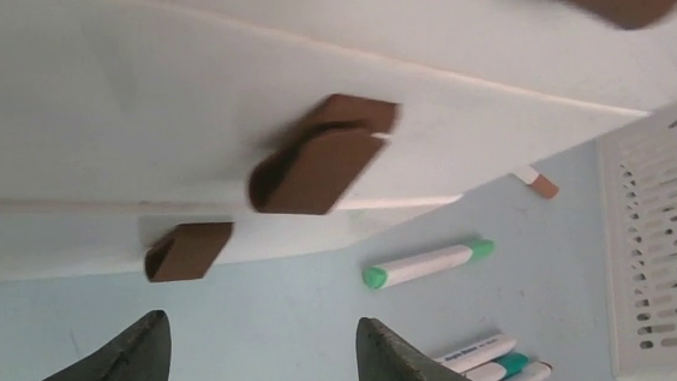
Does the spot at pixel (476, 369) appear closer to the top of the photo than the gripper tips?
No.
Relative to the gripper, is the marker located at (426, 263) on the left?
no
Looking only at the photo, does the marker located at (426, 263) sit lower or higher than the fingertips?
The marker located at (426, 263) is higher in the photo.
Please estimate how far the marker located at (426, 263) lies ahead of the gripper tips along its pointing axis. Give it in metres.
Moving straight along its axis, the tool tip reaches the level of the marker located at (426, 263) after 0.119 metres.
